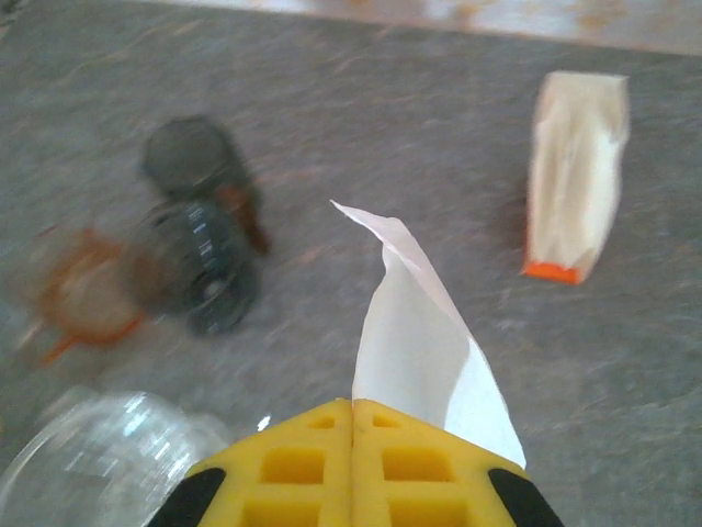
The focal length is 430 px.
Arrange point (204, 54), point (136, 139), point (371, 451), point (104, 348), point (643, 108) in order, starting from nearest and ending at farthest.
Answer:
point (371, 451) → point (104, 348) → point (643, 108) → point (136, 139) → point (204, 54)

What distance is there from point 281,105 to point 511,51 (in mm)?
292

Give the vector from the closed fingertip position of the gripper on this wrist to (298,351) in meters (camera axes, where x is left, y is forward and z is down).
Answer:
(0.053, 0.309, 0.051)

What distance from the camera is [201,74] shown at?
55.3cm

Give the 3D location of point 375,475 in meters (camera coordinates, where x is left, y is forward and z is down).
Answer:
(-0.003, 0.062, 0.031)

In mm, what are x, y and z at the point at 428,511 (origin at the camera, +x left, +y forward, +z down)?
(-10, 58, 34)

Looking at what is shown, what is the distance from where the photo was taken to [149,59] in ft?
1.877

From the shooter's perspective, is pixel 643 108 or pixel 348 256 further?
pixel 643 108

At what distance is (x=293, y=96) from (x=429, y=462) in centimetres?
51.9

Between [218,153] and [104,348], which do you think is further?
[104,348]

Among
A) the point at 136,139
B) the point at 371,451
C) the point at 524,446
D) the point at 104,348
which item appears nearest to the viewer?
the point at 371,451

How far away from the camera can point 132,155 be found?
1.675ft

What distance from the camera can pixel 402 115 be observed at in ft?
1.639

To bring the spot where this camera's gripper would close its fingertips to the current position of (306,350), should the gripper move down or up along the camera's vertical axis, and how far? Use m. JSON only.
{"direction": "down", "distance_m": 0.050}

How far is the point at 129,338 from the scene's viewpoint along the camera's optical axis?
16.56 inches

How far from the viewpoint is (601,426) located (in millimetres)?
356

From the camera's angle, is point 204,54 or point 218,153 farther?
point 204,54

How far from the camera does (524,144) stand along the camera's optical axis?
471mm

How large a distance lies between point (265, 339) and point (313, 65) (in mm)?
351

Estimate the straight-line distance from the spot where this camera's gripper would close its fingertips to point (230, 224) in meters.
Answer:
0.302

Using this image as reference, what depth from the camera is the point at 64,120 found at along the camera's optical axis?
54.2 centimetres

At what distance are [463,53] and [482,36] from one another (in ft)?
0.122

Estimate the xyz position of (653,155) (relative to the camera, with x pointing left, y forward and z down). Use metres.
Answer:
(-0.317, 0.452, -0.111)

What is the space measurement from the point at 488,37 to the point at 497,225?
0.267 meters

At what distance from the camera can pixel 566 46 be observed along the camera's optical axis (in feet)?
1.713

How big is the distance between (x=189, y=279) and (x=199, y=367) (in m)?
0.086

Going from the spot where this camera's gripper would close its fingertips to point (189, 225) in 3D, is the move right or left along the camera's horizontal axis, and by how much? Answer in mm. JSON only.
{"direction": "left", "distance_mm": 151}
